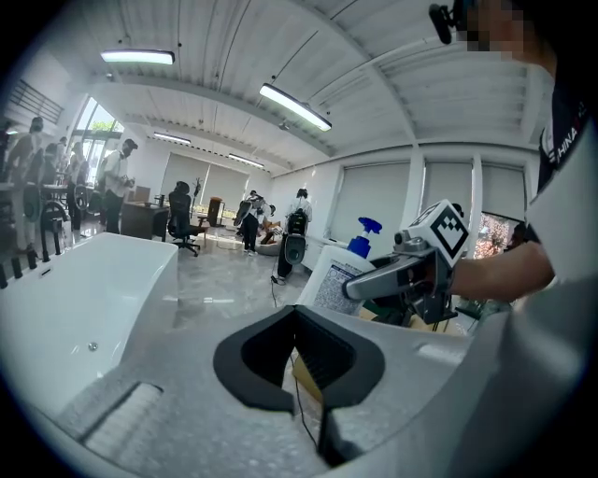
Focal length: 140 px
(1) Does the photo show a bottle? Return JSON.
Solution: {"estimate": true}
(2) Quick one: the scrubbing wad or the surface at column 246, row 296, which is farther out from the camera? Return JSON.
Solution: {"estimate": null}
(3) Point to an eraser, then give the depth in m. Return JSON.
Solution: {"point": null, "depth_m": null}
